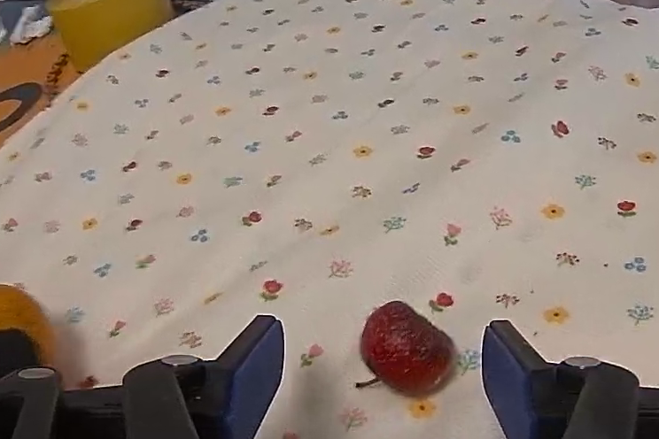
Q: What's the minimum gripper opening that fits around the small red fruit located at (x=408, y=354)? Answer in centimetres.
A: Approximately 2.5 cm.
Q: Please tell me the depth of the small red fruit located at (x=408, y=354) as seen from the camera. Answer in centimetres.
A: Approximately 16.8 cm.
